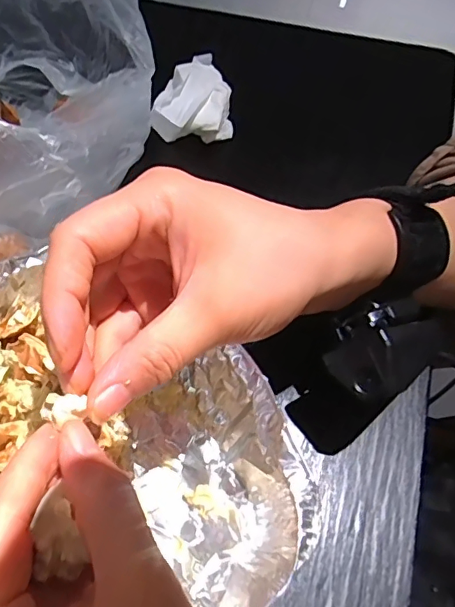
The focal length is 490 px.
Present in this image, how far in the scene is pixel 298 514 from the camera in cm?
20.6

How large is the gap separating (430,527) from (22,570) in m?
0.327

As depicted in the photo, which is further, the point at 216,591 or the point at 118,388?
the point at 216,591

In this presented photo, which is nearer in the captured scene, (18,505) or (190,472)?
(18,505)

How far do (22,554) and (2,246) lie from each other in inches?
7.34

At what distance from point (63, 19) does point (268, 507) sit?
34.5 cm

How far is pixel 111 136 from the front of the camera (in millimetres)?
267

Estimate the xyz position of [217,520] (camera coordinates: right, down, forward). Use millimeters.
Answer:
(-6, 108, 239)

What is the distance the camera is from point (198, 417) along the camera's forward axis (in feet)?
0.862

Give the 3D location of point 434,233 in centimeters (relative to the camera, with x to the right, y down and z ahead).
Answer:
(9.0, -3.0, 24.0)

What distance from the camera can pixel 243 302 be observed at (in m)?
0.175

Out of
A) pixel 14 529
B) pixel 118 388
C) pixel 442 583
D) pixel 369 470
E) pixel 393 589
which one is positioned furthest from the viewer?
pixel 442 583

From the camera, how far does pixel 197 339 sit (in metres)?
0.169

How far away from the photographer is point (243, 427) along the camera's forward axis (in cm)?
25.8

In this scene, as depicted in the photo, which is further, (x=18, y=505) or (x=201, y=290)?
(x=201, y=290)

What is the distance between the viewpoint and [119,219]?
166mm

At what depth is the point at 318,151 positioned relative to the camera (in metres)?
0.394

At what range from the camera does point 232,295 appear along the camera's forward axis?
174 millimetres

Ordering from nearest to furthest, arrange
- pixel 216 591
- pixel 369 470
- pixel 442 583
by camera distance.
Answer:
pixel 216 591, pixel 369 470, pixel 442 583

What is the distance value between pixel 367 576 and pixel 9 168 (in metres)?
0.256

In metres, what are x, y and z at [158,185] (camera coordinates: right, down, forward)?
(-0.026, -0.042, 0.175)

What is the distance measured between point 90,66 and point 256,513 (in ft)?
1.064

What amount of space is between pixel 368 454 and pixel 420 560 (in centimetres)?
13.5
